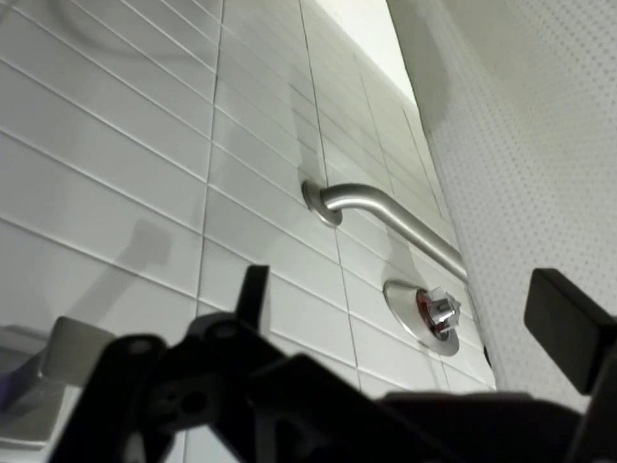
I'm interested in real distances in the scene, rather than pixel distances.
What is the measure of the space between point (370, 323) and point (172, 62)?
1.393 feet

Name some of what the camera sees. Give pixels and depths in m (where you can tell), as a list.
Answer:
- white shower curtain (607, 161)
- chrome valve handle (442, 312): 0.725 m
- white-tiled wall (112, 167): 0.436 m
- square metal wall hook (29, 382): 0.238 m
- bent chrome grab bar (396, 215): 0.712 m

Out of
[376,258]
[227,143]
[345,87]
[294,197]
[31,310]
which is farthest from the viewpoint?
[345,87]

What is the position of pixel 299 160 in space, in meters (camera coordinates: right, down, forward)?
(-0.013, -0.110, 0.727)

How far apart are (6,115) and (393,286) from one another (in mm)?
538

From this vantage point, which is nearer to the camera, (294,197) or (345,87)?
(294,197)

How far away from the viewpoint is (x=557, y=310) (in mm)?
141

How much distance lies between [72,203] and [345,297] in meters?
0.35

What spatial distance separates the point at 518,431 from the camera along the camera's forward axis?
8.5 cm

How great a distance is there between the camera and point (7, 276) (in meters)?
0.32

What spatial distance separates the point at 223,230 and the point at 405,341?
32.5cm

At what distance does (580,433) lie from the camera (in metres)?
0.07

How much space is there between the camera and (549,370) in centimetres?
31.9

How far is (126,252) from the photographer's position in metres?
0.40

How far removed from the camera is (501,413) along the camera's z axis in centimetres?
9.0

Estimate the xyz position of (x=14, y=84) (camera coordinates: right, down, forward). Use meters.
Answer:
(-0.251, -0.125, 0.405)

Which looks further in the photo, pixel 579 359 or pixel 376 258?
pixel 376 258

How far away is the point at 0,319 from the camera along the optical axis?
0.30 metres
